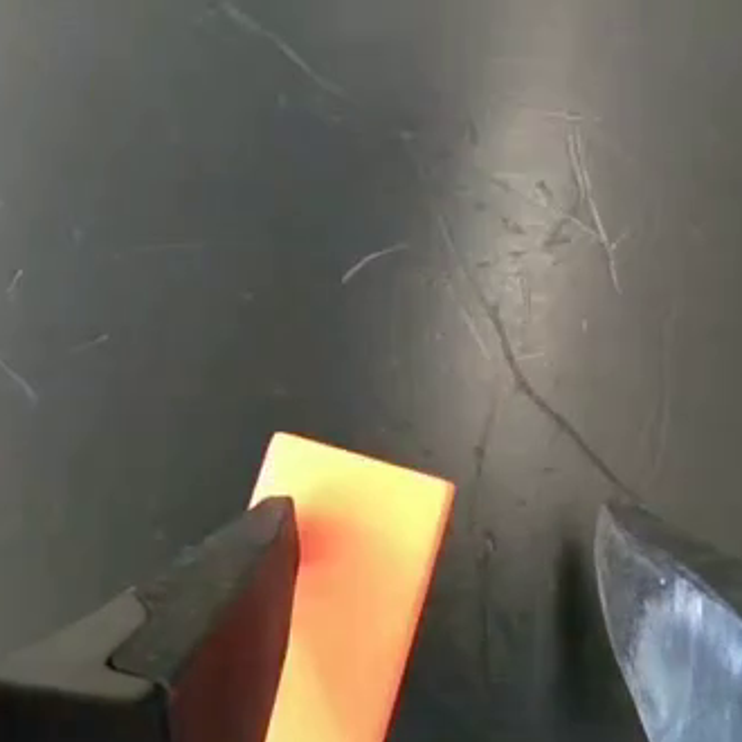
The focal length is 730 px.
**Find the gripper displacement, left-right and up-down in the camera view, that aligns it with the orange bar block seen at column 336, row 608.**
Correction is 17 millimeters left and 8 millimeters down.

